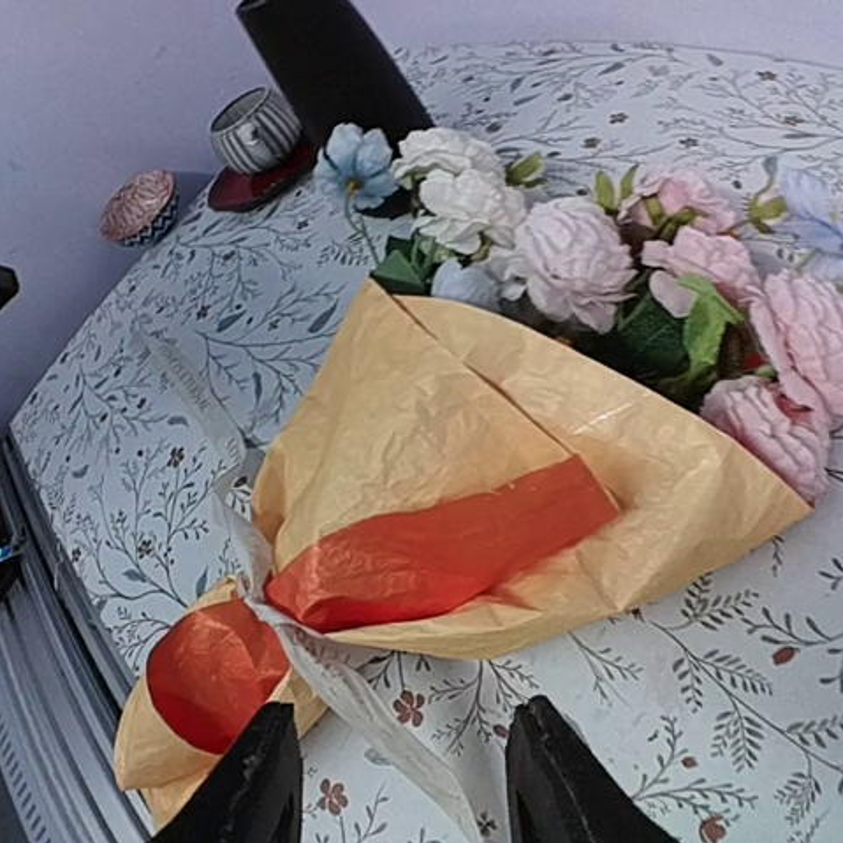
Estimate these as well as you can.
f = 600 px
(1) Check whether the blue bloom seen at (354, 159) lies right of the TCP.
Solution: no
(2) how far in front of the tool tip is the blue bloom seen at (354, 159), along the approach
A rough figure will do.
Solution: approximately 0.36 meters
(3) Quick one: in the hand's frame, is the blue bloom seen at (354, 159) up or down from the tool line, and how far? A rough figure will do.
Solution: 0.08 meters up
